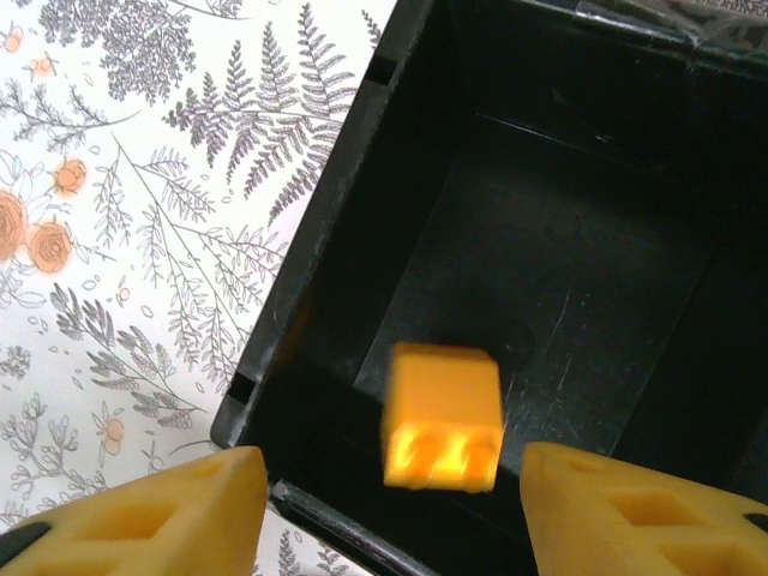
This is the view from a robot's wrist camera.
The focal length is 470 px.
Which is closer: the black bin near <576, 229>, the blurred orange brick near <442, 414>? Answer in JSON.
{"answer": "blurred orange brick"}

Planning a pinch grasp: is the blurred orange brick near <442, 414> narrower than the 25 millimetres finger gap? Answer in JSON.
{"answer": false}

